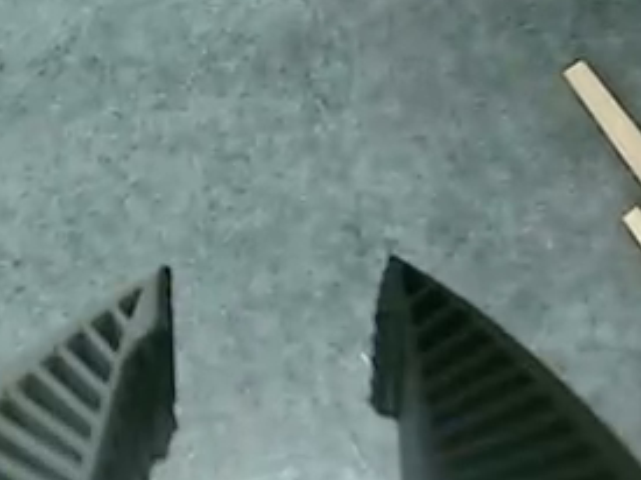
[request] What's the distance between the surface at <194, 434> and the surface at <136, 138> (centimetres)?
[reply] 6.6
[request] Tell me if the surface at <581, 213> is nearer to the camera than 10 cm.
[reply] no
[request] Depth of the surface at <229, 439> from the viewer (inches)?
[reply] 9.1
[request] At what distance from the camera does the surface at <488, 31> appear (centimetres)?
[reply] 21.7
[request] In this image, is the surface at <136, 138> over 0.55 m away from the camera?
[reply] no
